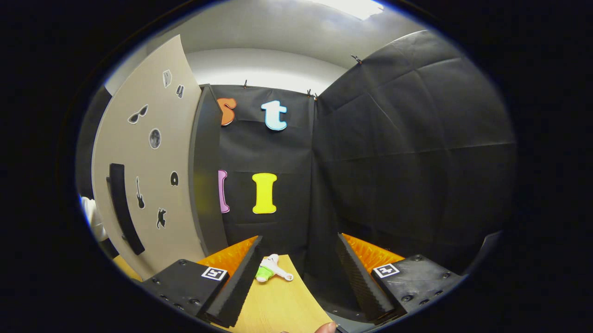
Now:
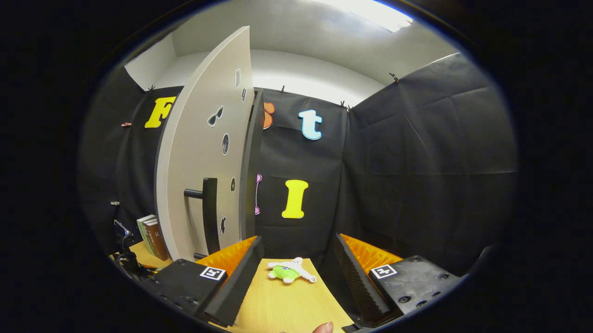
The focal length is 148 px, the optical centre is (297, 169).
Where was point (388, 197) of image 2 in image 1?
[360, 183]
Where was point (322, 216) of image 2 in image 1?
[296, 210]
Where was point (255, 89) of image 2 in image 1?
[202, 86]
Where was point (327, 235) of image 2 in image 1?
[305, 229]
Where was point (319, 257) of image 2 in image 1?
[303, 253]
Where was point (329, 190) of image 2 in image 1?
[300, 181]
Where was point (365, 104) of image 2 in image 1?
[331, 90]
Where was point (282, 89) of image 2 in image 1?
[245, 83]
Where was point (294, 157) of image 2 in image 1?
[259, 150]
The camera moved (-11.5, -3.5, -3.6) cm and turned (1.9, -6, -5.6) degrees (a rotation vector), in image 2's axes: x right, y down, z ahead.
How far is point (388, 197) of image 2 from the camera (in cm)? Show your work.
Same point in image 1: (360, 183)
Lens distortion: too large to triangulate
Depth by eye ~ 65.3 cm
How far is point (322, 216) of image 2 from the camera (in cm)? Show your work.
Same point in image 1: (296, 210)
Lens distortion: too large to triangulate
Depth by eye ~ 104.8 cm
